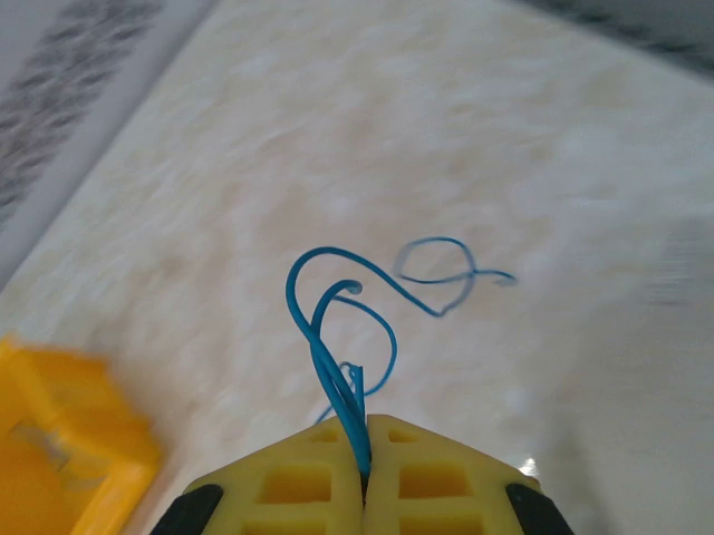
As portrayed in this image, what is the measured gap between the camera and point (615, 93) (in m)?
0.26

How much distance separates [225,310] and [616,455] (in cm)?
28.2

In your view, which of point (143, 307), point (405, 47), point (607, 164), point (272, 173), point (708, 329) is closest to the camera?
point (708, 329)

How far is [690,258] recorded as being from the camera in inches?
8.53

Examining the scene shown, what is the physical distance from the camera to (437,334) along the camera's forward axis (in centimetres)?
26.9

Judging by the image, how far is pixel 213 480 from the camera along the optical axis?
2.55 inches

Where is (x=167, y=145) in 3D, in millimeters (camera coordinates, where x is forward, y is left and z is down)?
(460, 200, -134)

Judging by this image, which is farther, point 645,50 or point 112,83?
point 112,83

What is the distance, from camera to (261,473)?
6.8 centimetres

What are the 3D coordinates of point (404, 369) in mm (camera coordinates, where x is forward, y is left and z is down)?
(273, -29, 60)

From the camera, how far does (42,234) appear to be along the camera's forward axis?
546 millimetres

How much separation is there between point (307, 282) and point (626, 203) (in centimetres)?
20.9

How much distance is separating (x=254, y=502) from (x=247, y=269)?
1.017ft

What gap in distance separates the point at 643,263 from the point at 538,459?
0.379ft

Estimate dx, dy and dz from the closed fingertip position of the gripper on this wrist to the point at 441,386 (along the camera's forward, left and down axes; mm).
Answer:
(166, -49, 32)

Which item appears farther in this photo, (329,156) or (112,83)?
(112,83)

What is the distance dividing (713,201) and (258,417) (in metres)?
0.30

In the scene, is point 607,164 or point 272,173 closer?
point 607,164

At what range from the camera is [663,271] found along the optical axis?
0.724 feet

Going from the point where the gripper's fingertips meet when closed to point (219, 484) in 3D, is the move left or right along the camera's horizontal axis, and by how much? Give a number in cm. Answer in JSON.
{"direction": "left", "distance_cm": 2.1}

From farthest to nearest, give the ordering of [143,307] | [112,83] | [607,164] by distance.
[112,83]
[143,307]
[607,164]

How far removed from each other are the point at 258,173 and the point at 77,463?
305mm

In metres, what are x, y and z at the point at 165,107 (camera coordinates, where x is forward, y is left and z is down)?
(0.481, 0.212, -0.182)

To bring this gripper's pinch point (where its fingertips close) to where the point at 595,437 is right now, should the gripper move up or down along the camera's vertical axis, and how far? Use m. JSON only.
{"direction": "down", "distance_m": 0.047}

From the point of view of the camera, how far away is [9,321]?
525mm

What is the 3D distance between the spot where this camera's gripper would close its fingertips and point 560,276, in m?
0.19

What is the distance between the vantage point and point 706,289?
8.26 inches
